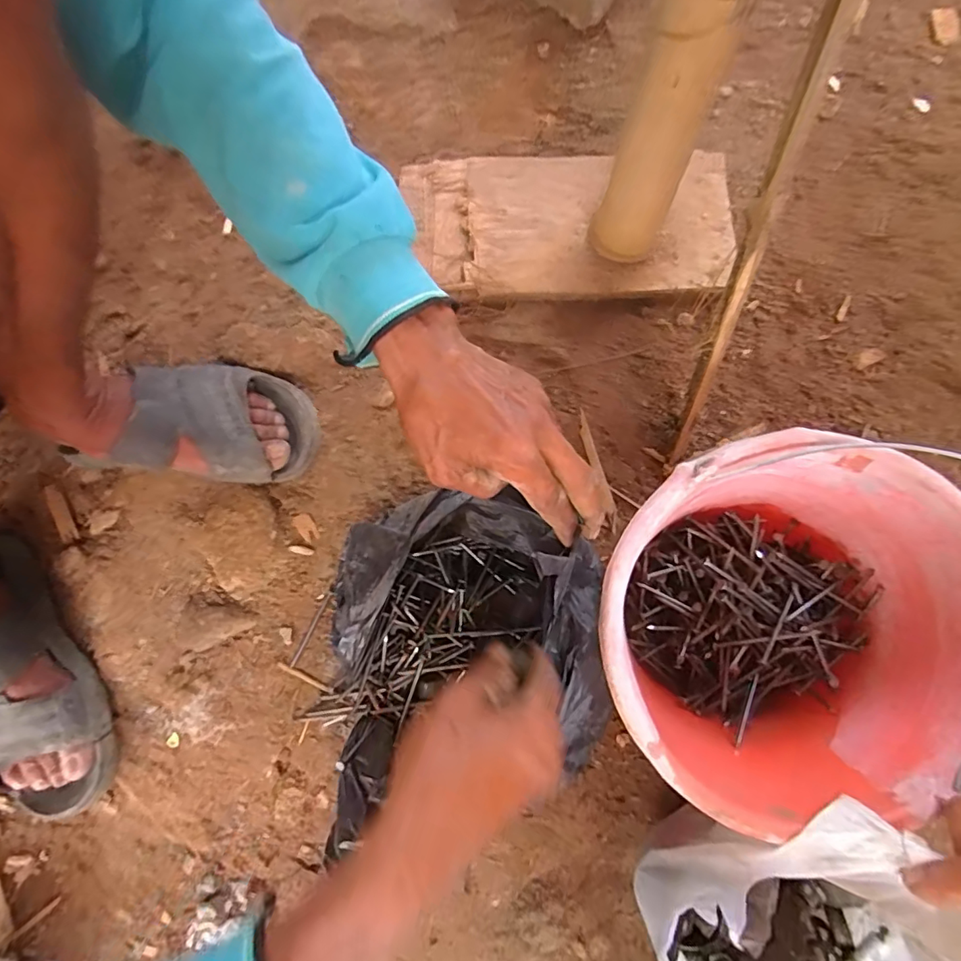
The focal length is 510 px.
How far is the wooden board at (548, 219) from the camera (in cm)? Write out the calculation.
Edges: (417, 232), (733, 221)
Real size ≈ 33.4 cm
Size in the image = √((733 − 417)² + (232 − 221)²) = 316 px
Depth = focal length × real size ÷ size in the image = 510 × 33.4 ÷ 316 = 53.9 cm
